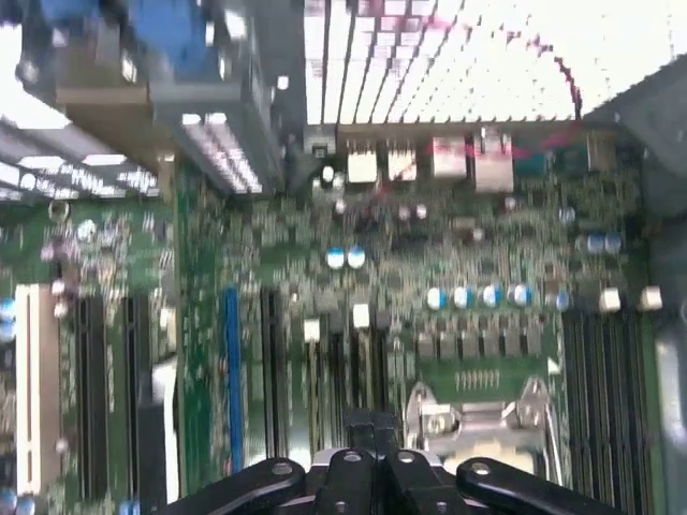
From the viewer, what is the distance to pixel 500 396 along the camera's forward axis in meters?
0.200

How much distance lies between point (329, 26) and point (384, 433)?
11.9 centimetres

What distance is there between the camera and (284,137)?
171 mm

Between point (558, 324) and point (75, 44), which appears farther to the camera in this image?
point (558, 324)

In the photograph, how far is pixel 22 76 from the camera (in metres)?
0.090

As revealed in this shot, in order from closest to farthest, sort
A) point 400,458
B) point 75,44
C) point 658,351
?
point 75,44, point 400,458, point 658,351

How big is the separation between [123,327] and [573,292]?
0.697ft

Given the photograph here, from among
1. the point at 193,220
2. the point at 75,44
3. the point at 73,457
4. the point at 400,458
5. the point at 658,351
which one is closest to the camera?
the point at 75,44

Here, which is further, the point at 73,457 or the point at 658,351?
the point at 658,351

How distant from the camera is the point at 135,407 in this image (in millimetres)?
190

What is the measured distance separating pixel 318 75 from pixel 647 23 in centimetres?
8.6

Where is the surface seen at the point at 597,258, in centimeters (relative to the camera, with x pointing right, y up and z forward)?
(12.6, 0.3, 20.8)

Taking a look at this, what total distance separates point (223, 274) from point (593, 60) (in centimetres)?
15.6

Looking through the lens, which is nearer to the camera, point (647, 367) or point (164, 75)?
point (164, 75)

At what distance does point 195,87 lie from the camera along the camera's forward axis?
0.302ft

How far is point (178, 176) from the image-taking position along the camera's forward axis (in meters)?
0.132

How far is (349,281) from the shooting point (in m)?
0.200

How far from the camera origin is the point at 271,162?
153 mm

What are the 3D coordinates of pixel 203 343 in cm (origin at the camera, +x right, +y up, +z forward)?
(-4.8, -2.8, 14.7)

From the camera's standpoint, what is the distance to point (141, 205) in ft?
0.646

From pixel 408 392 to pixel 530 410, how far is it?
5.8cm

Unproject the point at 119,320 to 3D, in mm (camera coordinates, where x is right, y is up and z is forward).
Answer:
(-101, -26, 193)
